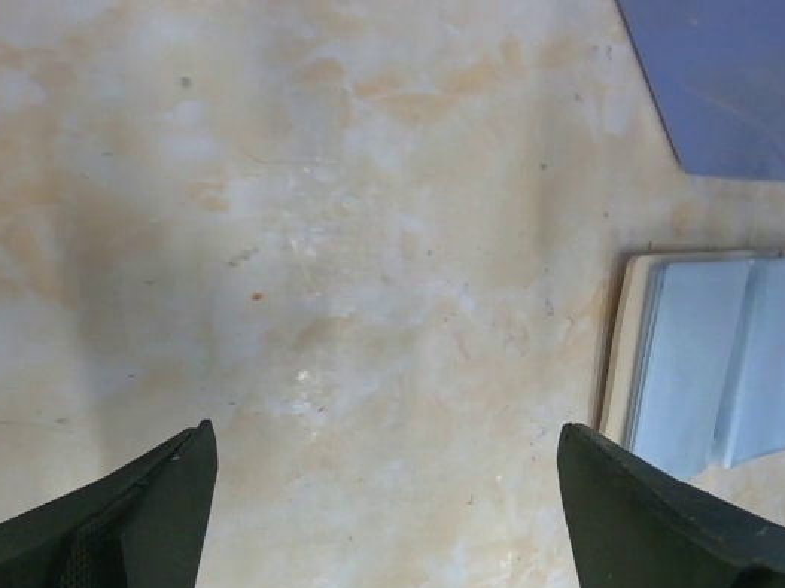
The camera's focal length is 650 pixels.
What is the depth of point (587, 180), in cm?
22.6
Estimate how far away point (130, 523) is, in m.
0.100
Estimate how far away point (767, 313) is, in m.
0.284
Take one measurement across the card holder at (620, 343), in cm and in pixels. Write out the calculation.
Physical span ≈ 9.8 cm
Edges: (701, 471), (735, 251)
Apparent span = √((735 - 701)² + (471 - 251)²) = 223 px
